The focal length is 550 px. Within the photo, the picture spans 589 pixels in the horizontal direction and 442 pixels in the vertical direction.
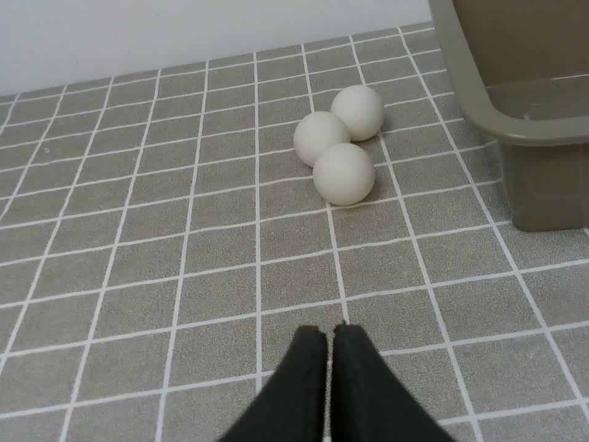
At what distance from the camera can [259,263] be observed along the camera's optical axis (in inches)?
13.17

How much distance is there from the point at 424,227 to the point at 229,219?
0.13 metres

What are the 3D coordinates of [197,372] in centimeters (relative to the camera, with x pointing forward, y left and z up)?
(28.3, 4.9, -7.7)

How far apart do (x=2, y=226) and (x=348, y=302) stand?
259mm

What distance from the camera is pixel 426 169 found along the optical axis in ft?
1.24

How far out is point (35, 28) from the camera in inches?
20.86

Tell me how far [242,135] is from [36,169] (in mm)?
165

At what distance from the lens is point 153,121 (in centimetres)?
48.2

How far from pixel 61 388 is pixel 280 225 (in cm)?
15.4

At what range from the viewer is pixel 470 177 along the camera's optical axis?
36.5 centimetres

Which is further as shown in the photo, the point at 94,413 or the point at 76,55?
the point at 76,55

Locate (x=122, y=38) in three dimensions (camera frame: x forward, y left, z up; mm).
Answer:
(543, 165, 175)

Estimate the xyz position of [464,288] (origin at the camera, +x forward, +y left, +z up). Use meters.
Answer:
(0.297, -0.092, -0.036)

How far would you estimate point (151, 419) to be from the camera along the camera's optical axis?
0.875 ft

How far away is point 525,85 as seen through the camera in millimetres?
431

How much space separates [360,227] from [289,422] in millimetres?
271

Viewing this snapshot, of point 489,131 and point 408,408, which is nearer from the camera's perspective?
point 408,408

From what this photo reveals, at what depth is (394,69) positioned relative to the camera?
49.0 cm

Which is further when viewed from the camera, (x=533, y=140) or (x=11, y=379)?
(x=11, y=379)

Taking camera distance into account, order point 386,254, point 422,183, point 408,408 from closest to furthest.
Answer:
point 408,408 → point 386,254 → point 422,183

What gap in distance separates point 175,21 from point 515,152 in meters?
0.39

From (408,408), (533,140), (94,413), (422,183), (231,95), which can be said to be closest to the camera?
(408,408)

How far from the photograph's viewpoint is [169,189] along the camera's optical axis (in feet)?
1.33
